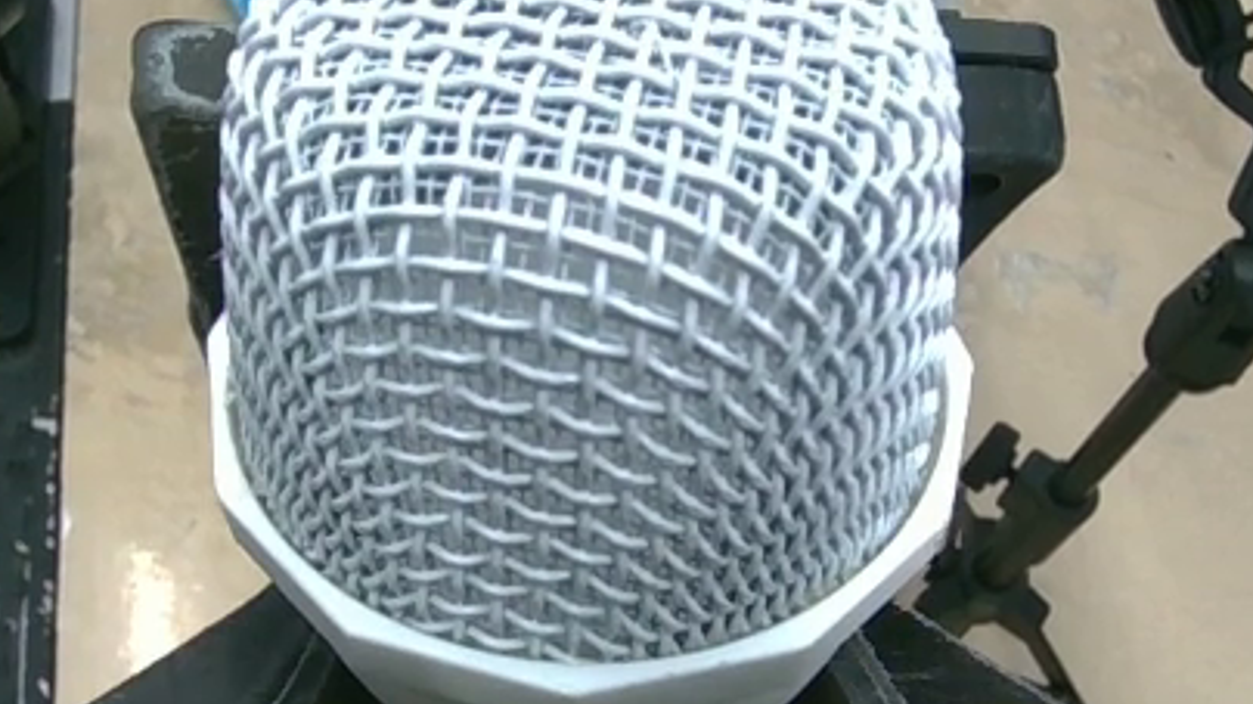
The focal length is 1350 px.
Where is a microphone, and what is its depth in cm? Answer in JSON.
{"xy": [587, 358], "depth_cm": 6.4}
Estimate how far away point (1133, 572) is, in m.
0.54
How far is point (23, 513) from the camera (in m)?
0.54
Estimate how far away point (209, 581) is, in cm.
52.9
